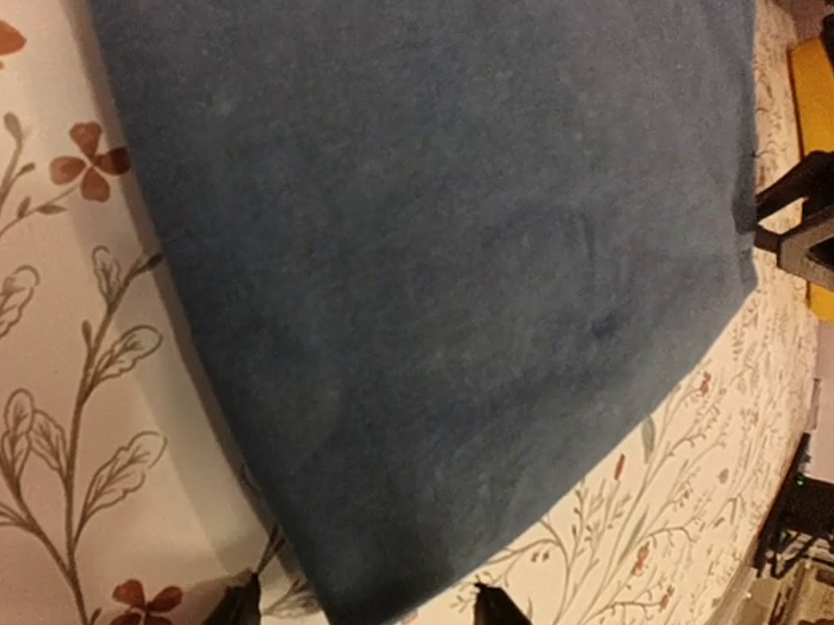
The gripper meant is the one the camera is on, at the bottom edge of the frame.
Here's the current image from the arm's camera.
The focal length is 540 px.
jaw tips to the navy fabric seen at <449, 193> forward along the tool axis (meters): 0.044
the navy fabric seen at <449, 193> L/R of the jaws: right
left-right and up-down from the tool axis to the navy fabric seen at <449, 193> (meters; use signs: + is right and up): 0.016, 0.068
